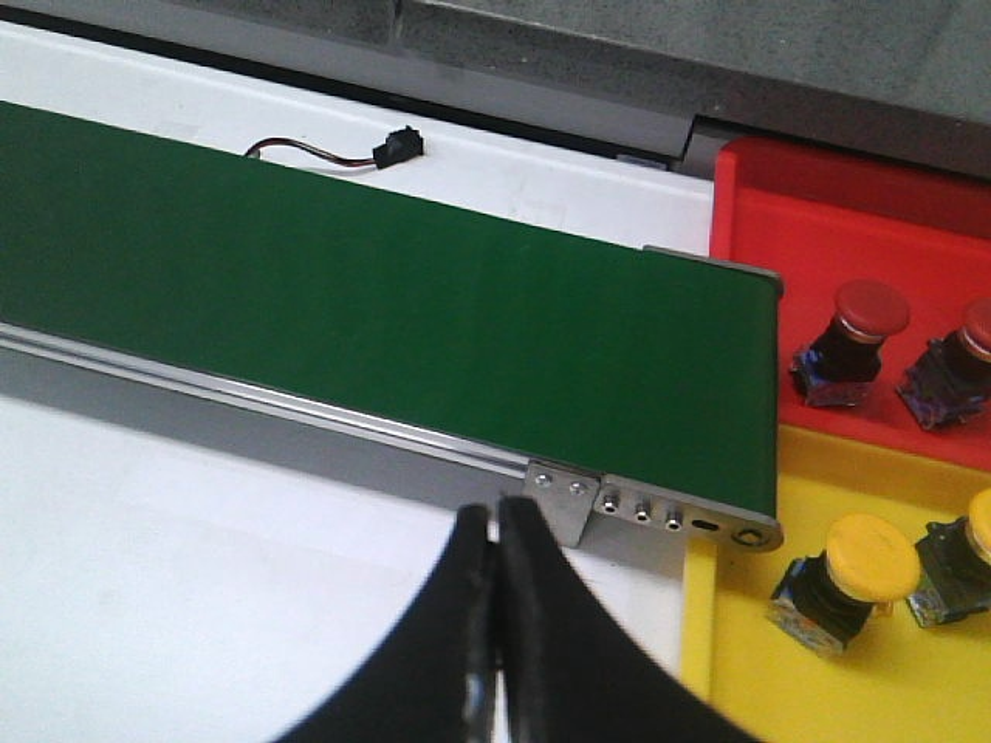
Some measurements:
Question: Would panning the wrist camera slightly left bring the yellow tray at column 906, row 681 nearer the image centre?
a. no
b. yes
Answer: a

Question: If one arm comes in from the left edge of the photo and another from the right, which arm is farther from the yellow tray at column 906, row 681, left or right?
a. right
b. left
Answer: b

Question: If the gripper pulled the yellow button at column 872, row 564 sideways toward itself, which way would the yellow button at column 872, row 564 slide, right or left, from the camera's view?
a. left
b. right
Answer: a

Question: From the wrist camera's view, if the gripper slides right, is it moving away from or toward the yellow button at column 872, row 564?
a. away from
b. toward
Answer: b

